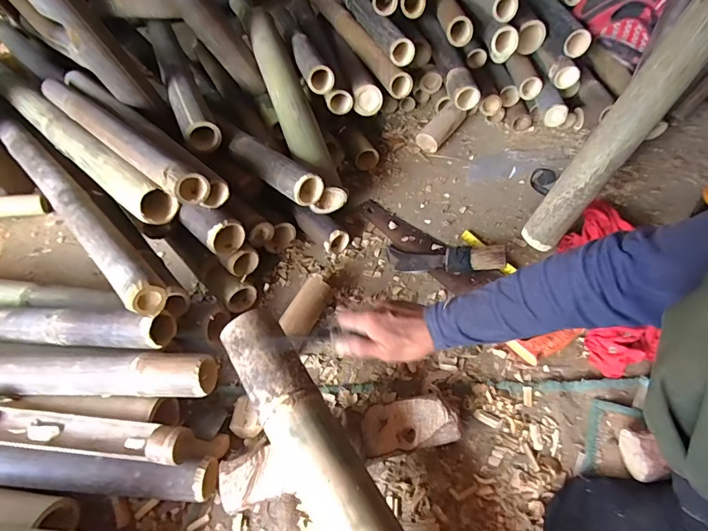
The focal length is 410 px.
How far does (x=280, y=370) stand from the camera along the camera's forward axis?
538mm

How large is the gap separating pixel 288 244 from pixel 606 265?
0.62m

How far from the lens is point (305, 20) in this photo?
1184mm

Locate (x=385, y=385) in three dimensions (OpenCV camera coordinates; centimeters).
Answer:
(5.4, 19.6, 66.4)

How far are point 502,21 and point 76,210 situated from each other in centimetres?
91.0

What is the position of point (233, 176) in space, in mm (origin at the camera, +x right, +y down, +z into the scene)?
(-243, -183, 869)

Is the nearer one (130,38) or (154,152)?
(154,152)

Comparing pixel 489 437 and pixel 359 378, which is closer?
pixel 489 437

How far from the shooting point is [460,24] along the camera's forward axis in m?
0.85

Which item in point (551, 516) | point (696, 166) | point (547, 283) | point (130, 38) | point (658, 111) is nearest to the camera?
point (547, 283)

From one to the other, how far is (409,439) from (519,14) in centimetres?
93.7

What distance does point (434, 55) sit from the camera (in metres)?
0.98

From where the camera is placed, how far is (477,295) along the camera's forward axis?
48.9 centimetres

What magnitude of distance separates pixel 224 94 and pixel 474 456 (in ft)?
3.52

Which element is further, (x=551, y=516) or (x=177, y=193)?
(x=177, y=193)

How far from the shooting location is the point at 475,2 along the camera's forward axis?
3.176 feet

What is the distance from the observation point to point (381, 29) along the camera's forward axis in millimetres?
919

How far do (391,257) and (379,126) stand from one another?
425 mm

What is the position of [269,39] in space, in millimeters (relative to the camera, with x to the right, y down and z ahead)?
(-187, -513, 953)

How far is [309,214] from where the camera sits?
0.83 m

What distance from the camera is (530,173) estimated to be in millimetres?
878

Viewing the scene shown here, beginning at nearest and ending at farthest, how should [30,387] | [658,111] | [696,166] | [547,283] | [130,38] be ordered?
[547,283] < [658,111] < [30,387] < [696,166] < [130,38]

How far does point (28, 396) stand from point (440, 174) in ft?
2.76
